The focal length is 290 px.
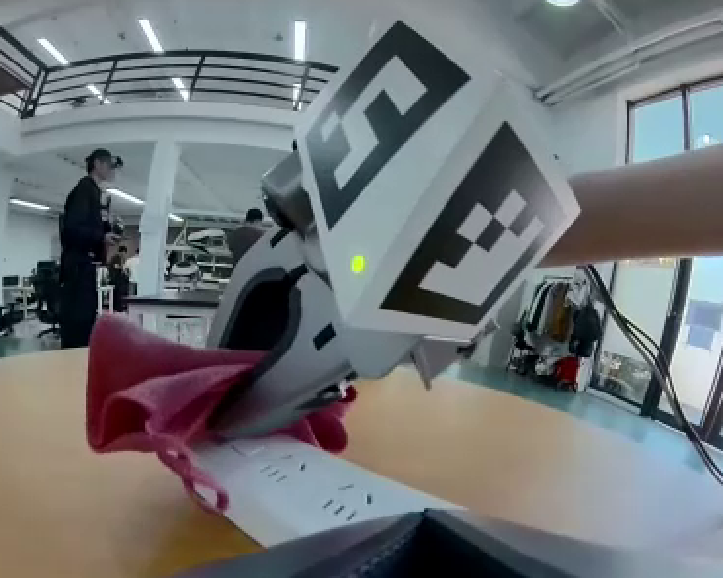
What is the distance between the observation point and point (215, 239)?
3594 millimetres

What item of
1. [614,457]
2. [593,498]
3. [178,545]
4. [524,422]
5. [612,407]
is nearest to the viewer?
[178,545]

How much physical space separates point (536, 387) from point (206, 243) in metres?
4.820

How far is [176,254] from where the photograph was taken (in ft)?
11.963

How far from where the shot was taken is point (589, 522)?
0.126m

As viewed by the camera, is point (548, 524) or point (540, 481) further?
point (540, 481)

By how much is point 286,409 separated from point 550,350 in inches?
185.86

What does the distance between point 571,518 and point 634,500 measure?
8.1 cm

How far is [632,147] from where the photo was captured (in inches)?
141.86

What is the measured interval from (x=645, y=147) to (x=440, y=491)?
5.943 m

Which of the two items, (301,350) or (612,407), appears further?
(612,407)

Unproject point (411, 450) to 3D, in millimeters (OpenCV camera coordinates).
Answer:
(42, 146, 239)

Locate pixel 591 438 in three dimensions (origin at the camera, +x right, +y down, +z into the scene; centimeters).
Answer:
(27.5, 16.9, 25.5)

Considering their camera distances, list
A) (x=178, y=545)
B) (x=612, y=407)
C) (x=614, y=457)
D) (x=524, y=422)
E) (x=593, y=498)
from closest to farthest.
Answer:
1. (x=178, y=545)
2. (x=593, y=498)
3. (x=614, y=457)
4. (x=524, y=422)
5. (x=612, y=407)

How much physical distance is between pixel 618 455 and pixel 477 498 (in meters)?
0.207

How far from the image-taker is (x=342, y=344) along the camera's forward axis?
120 millimetres

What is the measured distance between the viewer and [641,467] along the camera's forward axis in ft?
0.606

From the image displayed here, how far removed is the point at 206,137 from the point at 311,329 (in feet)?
13.933

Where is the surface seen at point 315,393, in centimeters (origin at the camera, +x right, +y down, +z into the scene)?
(-2.2, 4.7, 13.2)

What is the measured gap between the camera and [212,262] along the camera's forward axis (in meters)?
3.626

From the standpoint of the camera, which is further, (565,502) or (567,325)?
(567,325)

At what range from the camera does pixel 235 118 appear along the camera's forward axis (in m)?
3.431

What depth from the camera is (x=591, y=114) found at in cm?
412.8
